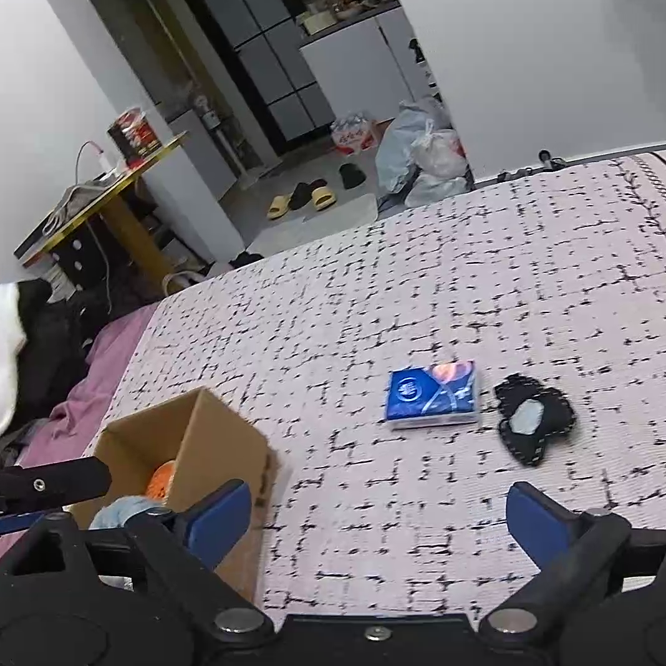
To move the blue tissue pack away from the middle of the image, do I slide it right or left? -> right
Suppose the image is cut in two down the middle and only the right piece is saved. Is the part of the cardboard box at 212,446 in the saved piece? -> no
